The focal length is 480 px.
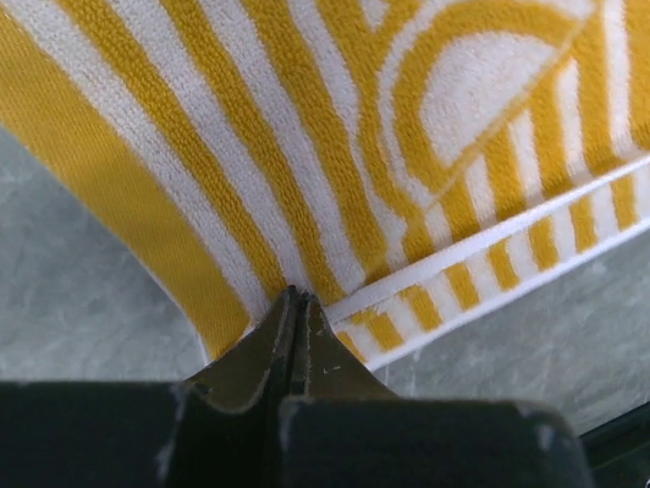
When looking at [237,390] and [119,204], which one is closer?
[237,390]

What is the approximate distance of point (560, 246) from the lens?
0.552 ft

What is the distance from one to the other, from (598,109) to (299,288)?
0.351ft

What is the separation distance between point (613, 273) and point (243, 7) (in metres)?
0.169

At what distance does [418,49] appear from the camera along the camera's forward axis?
123 millimetres

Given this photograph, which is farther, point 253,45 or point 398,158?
point 398,158

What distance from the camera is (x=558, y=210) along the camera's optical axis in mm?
160

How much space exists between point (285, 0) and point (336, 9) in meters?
0.012

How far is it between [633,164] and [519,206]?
41mm

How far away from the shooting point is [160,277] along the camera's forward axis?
5.70 inches

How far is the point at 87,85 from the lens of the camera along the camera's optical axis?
0.373 feet

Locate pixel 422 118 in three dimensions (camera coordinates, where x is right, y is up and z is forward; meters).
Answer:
(0.027, 0.035, 0.133)

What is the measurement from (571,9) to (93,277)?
0.155 meters

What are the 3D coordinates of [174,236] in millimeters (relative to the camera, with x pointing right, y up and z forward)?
(-44, 2, 138)

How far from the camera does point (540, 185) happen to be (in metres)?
0.153

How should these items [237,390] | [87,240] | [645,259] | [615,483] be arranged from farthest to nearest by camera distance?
[615,483] > [645,259] > [87,240] > [237,390]

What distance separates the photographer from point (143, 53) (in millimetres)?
112

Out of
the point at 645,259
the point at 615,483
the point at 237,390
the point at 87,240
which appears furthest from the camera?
the point at 615,483

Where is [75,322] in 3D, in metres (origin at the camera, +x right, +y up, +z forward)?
(-0.079, -0.025, 0.149)

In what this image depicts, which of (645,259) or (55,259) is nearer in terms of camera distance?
(55,259)

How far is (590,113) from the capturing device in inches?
5.74

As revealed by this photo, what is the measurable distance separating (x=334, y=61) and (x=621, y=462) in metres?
0.252

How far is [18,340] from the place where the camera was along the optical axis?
0.484 ft
